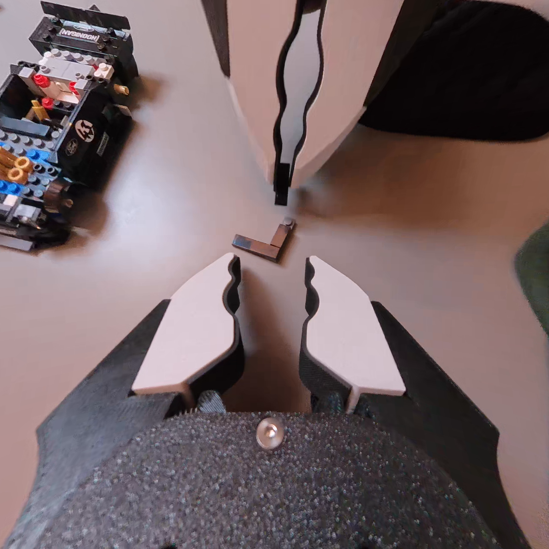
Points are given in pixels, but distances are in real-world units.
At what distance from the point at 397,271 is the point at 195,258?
5.26 inches

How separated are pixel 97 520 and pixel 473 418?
80mm

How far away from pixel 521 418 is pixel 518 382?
0.019m

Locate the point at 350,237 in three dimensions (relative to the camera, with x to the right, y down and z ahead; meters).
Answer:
(0.052, -0.025, 0.158)

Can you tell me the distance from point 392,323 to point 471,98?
194mm

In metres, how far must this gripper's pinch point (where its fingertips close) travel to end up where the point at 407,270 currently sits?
0.090

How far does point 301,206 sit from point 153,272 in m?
0.109

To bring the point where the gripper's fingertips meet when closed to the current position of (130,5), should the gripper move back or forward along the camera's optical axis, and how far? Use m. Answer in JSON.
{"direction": "forward", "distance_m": 0.066}

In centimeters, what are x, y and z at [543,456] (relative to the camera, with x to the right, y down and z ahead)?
(14.8, 10.0, 12.7)

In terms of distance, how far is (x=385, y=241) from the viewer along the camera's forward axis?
158 millimetres

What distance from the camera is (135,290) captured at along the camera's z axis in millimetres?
146

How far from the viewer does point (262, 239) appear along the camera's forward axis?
0.156 meters

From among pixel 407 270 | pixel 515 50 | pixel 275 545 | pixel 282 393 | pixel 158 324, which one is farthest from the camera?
pixel 515 50

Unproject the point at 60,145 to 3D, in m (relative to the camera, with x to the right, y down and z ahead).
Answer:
(-0.130, -0.078, 0.139)

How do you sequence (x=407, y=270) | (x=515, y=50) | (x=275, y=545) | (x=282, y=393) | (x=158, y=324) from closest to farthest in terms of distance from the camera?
(x=275, y=545), (x=158, y=324), (x=282, y=393), (x=407, y=270), (x=515, y=50)

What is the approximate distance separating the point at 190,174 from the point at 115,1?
200 mm

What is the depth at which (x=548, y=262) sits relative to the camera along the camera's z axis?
141 millimetres

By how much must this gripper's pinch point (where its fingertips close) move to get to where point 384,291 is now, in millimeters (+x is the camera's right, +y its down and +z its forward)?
(73, 20, 5)

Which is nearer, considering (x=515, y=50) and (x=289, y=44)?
(x=289, y=44)

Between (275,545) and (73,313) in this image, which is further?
(73,313)

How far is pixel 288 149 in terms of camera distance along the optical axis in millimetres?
174

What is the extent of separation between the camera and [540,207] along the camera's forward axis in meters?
0.166

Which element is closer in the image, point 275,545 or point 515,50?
point 275,545

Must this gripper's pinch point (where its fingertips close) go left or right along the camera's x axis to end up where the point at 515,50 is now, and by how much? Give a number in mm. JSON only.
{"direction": "right", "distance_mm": 186}

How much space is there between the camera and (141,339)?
0.074m

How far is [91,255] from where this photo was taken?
15.0cm

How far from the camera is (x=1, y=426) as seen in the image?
125 mm
